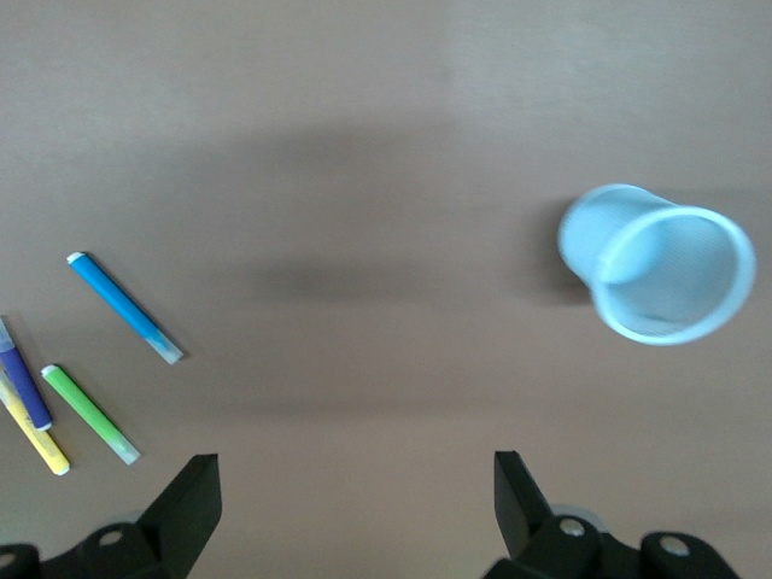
Packing a shelf left to right in the order shown in the photo, does the blue cup located at (666, 268) go in after or before the blue marker located at (87, 268)?
after

Suppose wrapping paper unrolled sideways across the frame reached the blue marker located at (87, 268) first and the blue cup located at (666, 268) second. Which edge, left or right, did it start at?
left

